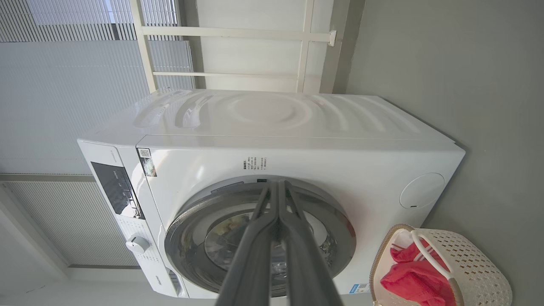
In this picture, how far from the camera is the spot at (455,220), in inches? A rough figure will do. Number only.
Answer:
18
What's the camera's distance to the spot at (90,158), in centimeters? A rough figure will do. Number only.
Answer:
40
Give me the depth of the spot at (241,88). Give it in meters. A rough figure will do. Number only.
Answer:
1.12
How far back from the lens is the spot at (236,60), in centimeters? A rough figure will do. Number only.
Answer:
105
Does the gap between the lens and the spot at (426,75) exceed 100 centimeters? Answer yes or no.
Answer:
no
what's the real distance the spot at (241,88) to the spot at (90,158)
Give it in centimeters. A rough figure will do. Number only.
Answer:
82
